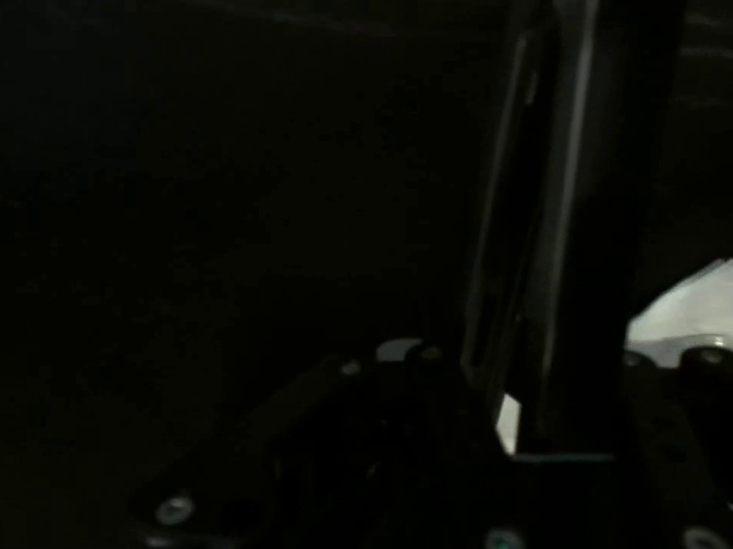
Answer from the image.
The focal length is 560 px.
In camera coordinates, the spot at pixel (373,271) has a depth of 30.3 cm.
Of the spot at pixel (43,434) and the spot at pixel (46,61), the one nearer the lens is the spot at pixel (46,61).
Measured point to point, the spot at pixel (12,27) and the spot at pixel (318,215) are 18.0 cm apart.
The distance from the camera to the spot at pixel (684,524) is 7.2 cm.
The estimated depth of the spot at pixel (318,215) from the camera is 29.4 cm.
